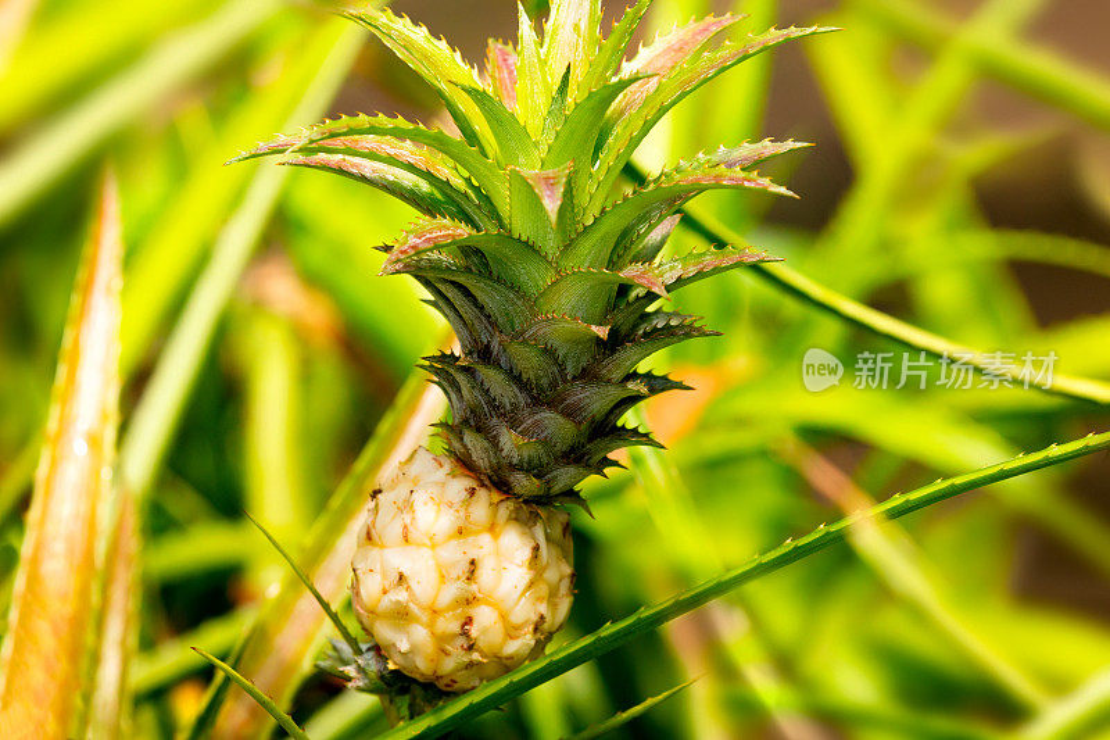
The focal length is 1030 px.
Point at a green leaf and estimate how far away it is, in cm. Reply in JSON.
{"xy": [397, 132], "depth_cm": 25.5}
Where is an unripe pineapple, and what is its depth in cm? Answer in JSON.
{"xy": [458, 574], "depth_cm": 26.7}
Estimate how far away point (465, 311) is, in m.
0.283
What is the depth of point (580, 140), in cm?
26.3
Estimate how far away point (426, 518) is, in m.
0.269
